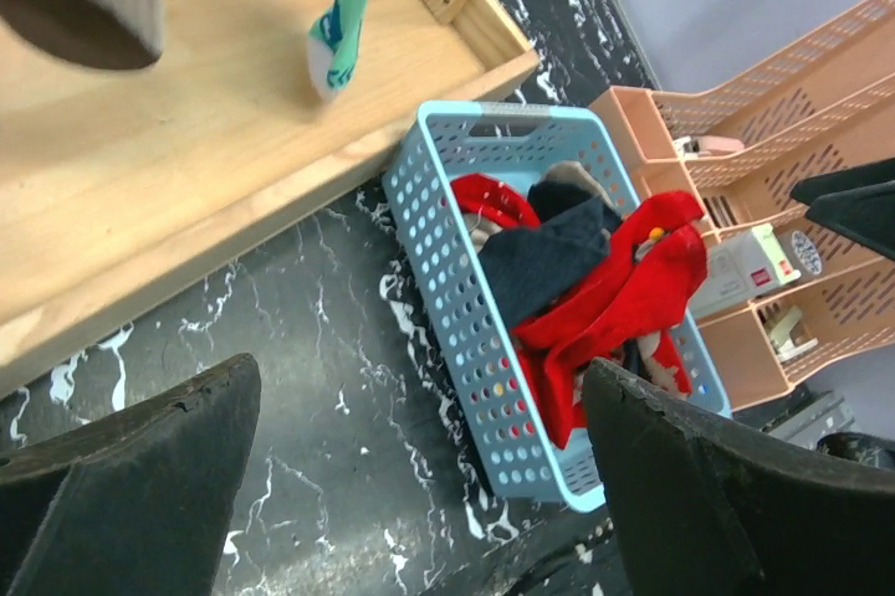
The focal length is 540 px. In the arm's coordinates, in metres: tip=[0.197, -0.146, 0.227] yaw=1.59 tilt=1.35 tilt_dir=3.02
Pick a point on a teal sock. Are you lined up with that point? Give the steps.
Teal sock: at (337, 27)
Where the gripper would land if lowered straight down: (239, 462)
Gap right in the picture ~ 0.012 m
Gap up in the picture ~ 0.303 m
Picture right, in the arm's axes = (cos(yaw), sin(yaw)) = (cos(1.59), sin(1.59)) = (-0.019, 1.000)
Picture up, in the arm's axes = (-sin(yaw), cos(yaw)) = (-1.000, -0.019)
Move = gap right * picture right + gap up * picture up = 0.012 * (-0.019, 1.000) + 0.303 * (-1.000, -0.019) = (-0.303, 0.006) m
New position = tip + move = (0.197, -0.146) + (-0.303, 0.006) = (-0.106, -0.140) m
Length of the move = sqrt((-0.303)**2 + 0.006**2) = 0.303 m
Lined up (within 0.02 m)? 0.303 >= 0.02, so no
